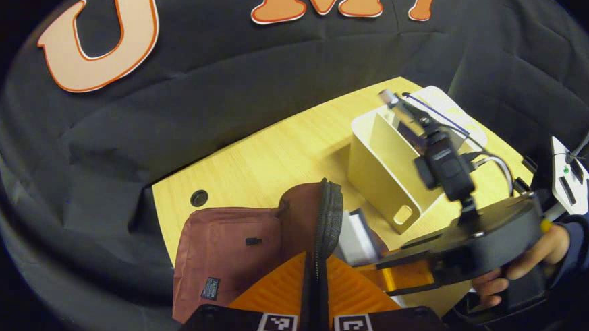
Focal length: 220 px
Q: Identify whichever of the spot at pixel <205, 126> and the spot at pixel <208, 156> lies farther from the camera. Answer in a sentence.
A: Given the spot at pixel <205, 126> and the spot at pixel <208, 156>, the farther one from the lens is the spot at pixel <208, 156>.
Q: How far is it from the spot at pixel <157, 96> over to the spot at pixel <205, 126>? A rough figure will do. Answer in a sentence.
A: A straight line from the spot at pixel <157, 96> to the spot at pixel <205, 126> would be 0.17 metres long.
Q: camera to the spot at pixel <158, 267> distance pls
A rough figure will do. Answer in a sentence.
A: The image puts the spot at pixel <158, 267> at a depth of 0.45 metres.
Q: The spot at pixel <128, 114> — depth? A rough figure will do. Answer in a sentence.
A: The camera is separated from the spot at pixel <128, 114> by 0.36 metres.
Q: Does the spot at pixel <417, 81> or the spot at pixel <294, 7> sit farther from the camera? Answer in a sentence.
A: For the spot at pixel <417, 81> versus the spot at pixel <294, 7>, the deeper object is the spot at pixel <417, 81>.
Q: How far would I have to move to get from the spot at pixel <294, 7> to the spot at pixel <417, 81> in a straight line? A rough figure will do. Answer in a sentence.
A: The spot at pixel <294, 7> and the spot at pixel <417, 81> are 0.83 metres apart.
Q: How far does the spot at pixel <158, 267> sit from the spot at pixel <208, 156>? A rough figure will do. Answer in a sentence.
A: Measured in 3D, the distance from the spot at pixel <208, 156> to the spot at pixel <158, 267> is 0.41 metres.
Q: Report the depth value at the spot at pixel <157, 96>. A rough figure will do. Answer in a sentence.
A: Along the camera's viewing axis, the spot at pixel <157, 96> is 0.37 metres out.
